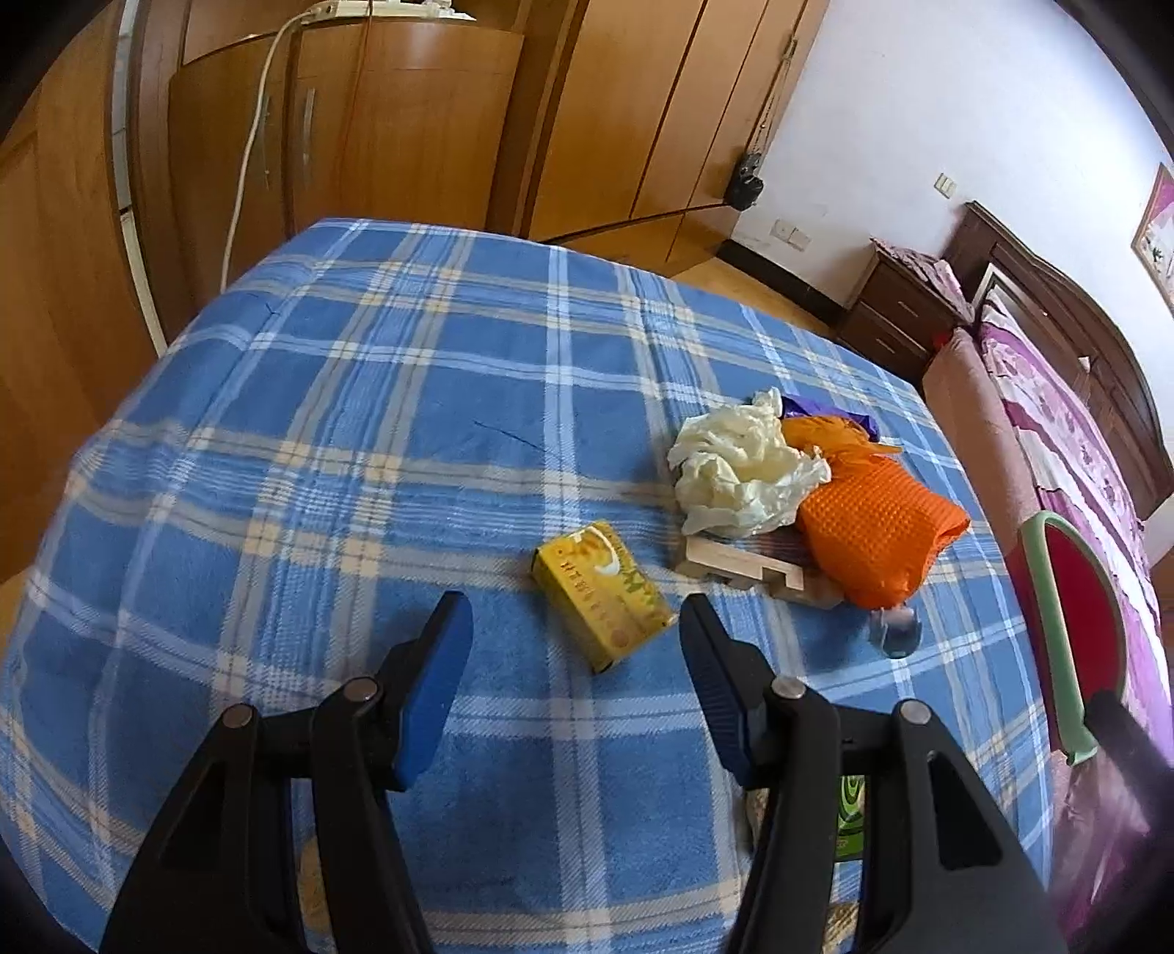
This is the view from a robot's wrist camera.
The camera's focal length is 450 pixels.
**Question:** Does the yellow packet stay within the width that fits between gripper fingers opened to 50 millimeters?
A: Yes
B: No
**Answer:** A

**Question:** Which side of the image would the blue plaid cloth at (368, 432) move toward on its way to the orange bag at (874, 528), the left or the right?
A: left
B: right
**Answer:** B

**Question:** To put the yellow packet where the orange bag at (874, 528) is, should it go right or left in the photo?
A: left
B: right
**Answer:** B

